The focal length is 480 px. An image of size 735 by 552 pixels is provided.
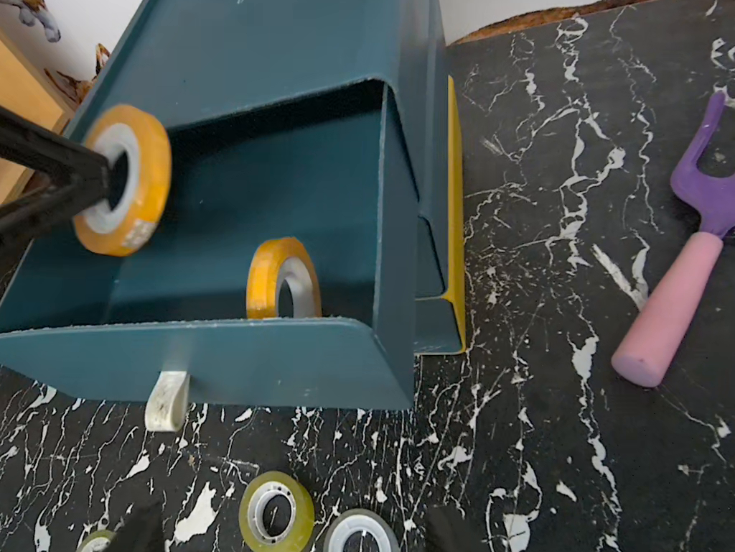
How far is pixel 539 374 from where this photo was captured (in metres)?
0.34

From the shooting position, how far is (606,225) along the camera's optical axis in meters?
0.38

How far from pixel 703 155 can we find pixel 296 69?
32.7 centimetres

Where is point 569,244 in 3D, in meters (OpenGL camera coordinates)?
(0.144, 0.022, -0.381)

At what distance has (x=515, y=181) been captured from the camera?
1.390 ft

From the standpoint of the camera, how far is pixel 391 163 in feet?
0.57

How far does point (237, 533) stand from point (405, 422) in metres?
0.14

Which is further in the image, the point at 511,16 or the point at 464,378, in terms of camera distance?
the point at 511,16

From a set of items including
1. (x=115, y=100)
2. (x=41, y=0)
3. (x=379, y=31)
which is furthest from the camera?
(x=41, y=0)

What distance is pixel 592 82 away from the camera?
0.46 meters

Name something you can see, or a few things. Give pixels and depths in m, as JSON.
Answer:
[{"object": "teal chest", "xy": [299, 14], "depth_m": 0.228}]

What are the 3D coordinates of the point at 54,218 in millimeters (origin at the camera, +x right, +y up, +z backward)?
(-119, 20, -166)

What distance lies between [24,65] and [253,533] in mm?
632

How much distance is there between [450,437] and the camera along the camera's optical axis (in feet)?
1.09

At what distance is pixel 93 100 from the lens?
0.834 feet

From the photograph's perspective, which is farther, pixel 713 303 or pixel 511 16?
pixel 511 16

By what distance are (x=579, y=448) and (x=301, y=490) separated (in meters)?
0.17

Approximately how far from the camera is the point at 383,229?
0.16 m
